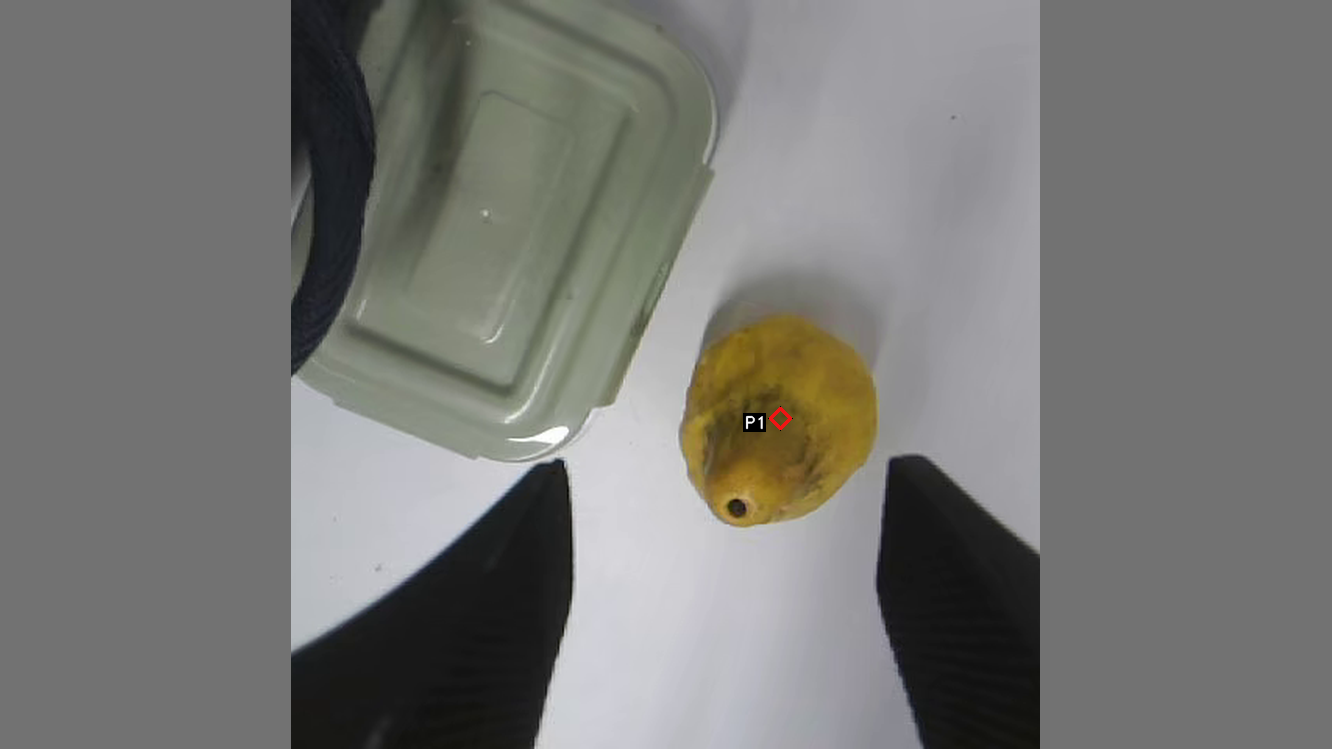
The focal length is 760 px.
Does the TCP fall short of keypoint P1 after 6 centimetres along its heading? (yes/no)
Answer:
Yes.
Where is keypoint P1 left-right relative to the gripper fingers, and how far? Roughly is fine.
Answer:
Right by 2 centimetres.
